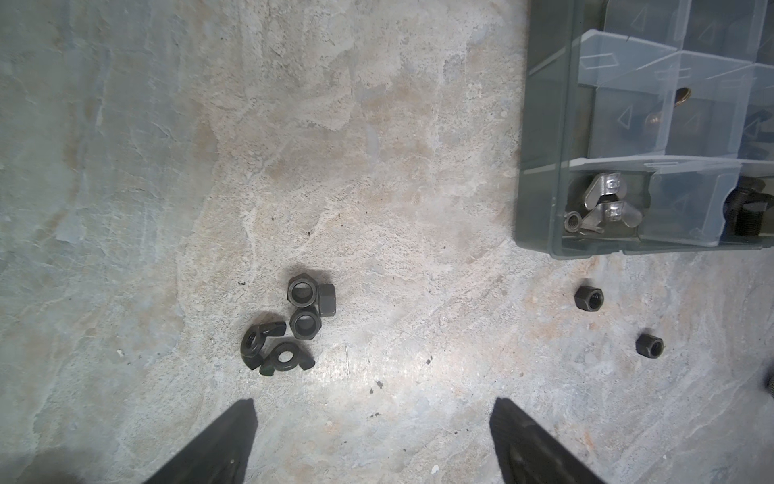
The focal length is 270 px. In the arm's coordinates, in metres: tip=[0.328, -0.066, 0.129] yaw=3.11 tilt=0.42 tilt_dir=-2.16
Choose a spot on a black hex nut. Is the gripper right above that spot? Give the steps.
Black hex nut: pixel (649, 343)
Where the gripper would land: (336, 308)
Offset right in the image ~ 0.320 m
Offset up in the image ~ -0.052 m
Image right, in the arm's axes = (cos(yaw), sin(yaw)) = (cos(3.11), sin(3.11)) = (-1.000, 0.032)
Image up, in the arm's axes = (-sin(yaw), cos(yaw)) = (-0.032, -1.000)
Move = offset right * image right + offset up * image up = 0.320 * (-1.000, 0.032) + (-0.052) * (-0.032, -1.000) = (-0.318, 0.062) m
Target = tip + move = (0.328, -0.066) + (-0.318, 0.062) = (0.010, -0.004) m
Length of the move = sqrt((-0.318)**2 + 0.062**2) = 0.324 m
Lined up (within 0.02 m)? 0.324 >= 0.02, so no
